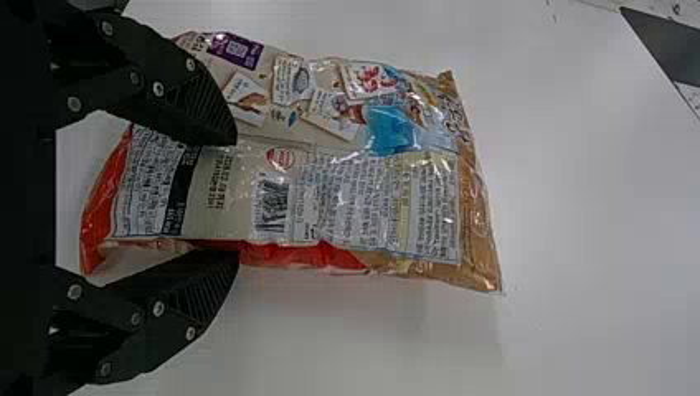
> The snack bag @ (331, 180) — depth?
Approximately 18.8 cm.
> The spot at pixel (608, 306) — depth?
Approximately 24.1 cm.
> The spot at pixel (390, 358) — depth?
Approximately 18.8 cm.
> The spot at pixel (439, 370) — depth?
Approximately 19.1 cm.
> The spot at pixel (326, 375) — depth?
Approximately 17.6 cm.
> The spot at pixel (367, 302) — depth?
Approximately 20.1 cm.
